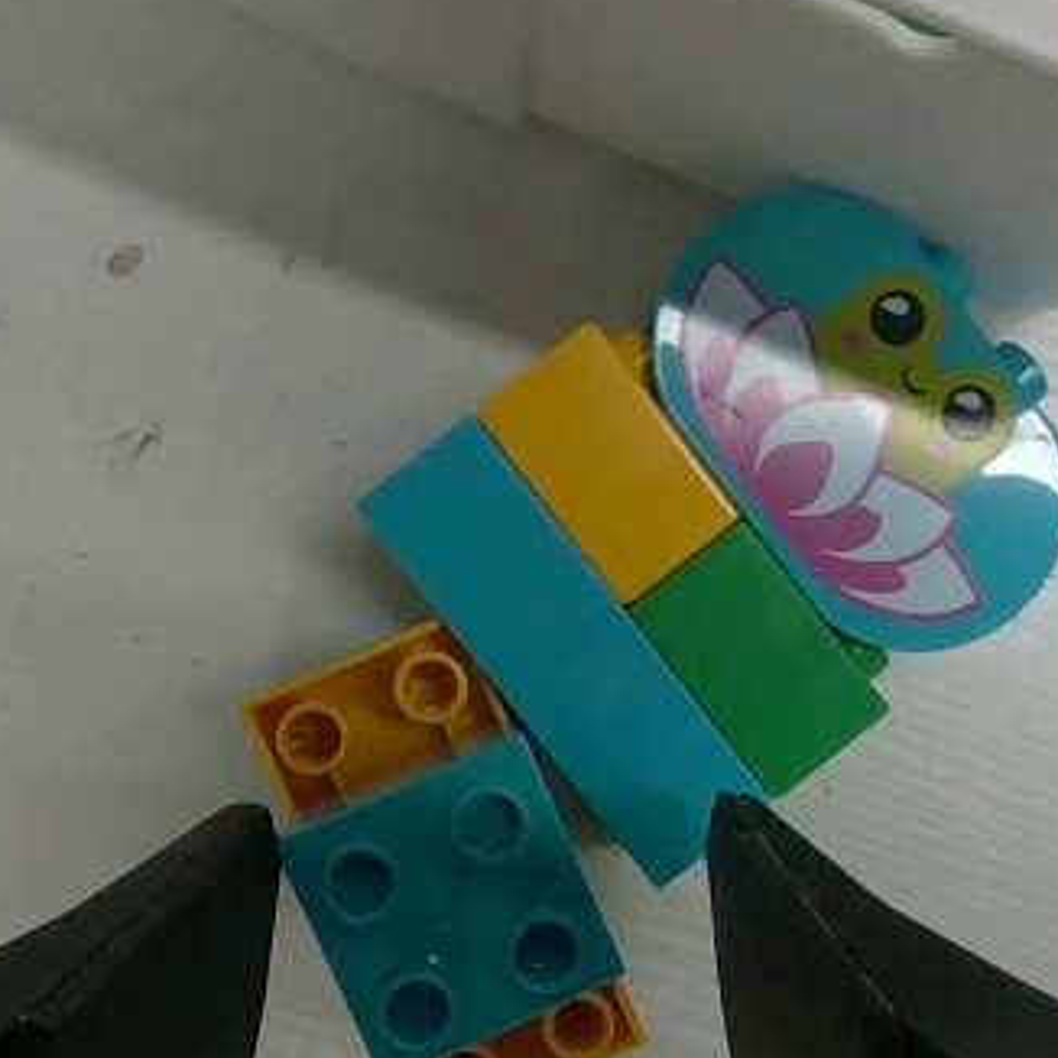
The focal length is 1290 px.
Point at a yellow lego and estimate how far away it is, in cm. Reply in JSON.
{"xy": [576, 423], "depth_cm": 16.3}
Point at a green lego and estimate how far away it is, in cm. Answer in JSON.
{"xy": [735, 627], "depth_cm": 16.5}
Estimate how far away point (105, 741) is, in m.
0.199
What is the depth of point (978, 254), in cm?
16.5
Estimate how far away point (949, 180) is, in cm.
14.2
